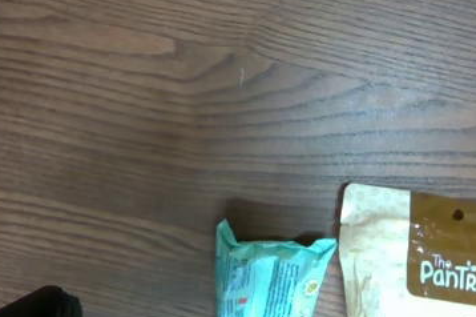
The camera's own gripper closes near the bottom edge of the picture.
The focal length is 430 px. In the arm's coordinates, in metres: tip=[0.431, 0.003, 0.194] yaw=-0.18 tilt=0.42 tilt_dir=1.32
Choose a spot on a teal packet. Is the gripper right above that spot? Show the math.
Teal packet: pixel (269, 272)
Where the gripper would land: (269, 198)
Error right in the image ≈ 0.001 m
Error up in the image ≈ -0.043 m
Image right, in the arm's axes = (cos(yaw), sin(yaw)) = (cos(-0.18), sin(-0.18)) = (0.984, -0.179)
Image up, in the arm's axes = (-sin(yaw), cos(yaw)) = (0.179, 0.984)
Move = error right * image right + error up * image up = 0.001 * (0.984, -0.179) + (-0.043) * (0.179, 0.984) = (-0.007, -0.042) m
New position = tip + move = (0.431, 0.003) + (-0.007, -0.042) = (0.424, -0.039) m
Distance to move = sqrt((-0.007)^2 + (-0.042)^2) = 0.043 m
Lined up (within 0.02 m)? 0.043 >= 0.02, so no
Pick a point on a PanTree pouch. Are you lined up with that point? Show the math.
PanTree pouch: pixel (436, 252)
Where the gripper would land: (269, 198)
Error right in the image ≈ 0.106 m
Error up in the image ≈ -0.030 m
Image right, in the arm's axes = (cos(yaw), sin(yaw)) = (cos(-0.18), sin(-0.18)) = (0.984, -0.179)
Image up, in the arm's axes = (-sin(yaw), cos(yaw)) = (0.179, 0.984)
Move = error right * image right + error up * image up = 0.106 * (0.984, -0.179) + (-0.030) * (0.179, 0.984) = (0.099, -0.048) m
New position = tip + move = (0.431, 0.003) + (0.099, -0.048) = (0.530, -0.045) m
Distance to move = sqrt(0.099^2 + (-0.048)^2) = 0.110 m
Lined up (within 0.02 m)? 0.110 >= 0.02, so no
